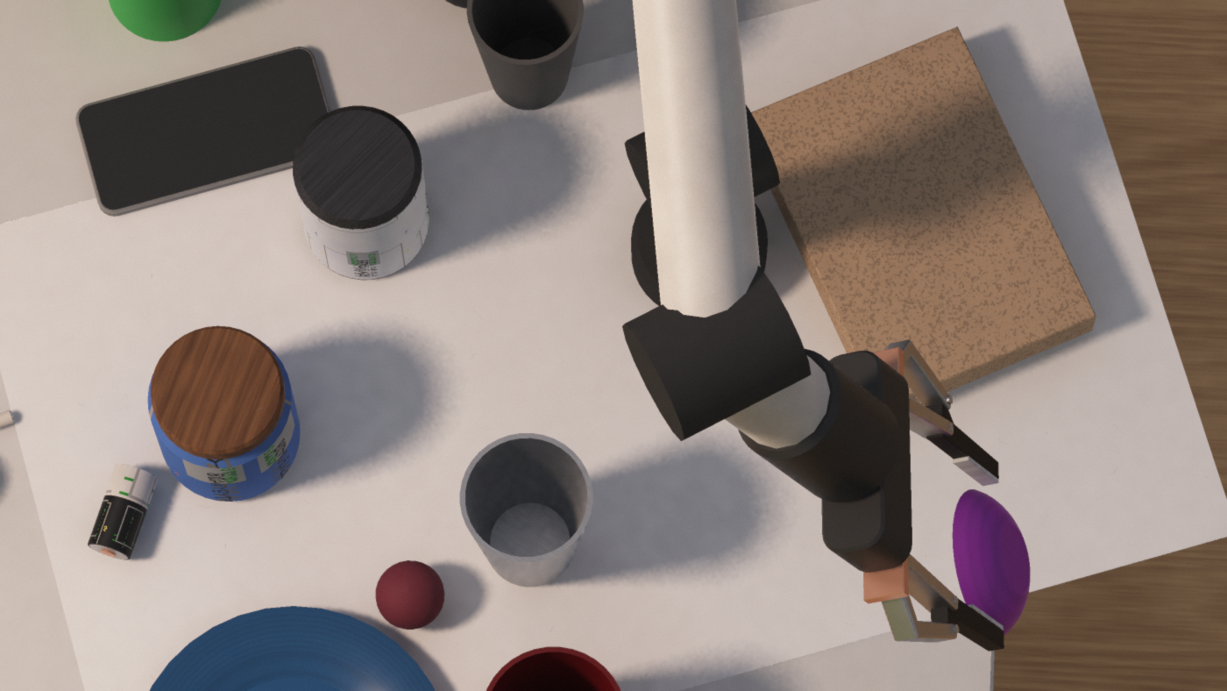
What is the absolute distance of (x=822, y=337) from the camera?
3.085 m

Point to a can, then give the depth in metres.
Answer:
(361,192), 2.995 metres

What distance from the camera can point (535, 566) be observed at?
2959mm

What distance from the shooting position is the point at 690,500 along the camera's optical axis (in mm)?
3058

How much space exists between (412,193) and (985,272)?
0.340 metres

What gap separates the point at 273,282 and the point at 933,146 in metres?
0.396

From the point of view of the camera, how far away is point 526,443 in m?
2.964

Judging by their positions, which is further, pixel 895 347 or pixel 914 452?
pixel 914 452

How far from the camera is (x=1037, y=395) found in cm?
307.5

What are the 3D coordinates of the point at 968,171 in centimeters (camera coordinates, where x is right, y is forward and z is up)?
(20.8, 307.9, 10.2)

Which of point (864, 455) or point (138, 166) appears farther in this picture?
point (138, 166)

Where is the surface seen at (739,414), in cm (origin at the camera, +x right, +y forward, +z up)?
(5.8, 242.4, -3.2)

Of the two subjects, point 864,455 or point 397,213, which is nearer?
point 864,455

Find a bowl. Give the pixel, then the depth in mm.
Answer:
(990,558), 2641 mm

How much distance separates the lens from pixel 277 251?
310.1 cm

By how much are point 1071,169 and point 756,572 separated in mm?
308

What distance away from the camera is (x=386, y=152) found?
300.2 centimetres

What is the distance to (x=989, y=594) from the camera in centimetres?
264.0

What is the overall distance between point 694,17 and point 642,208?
2.325 feet
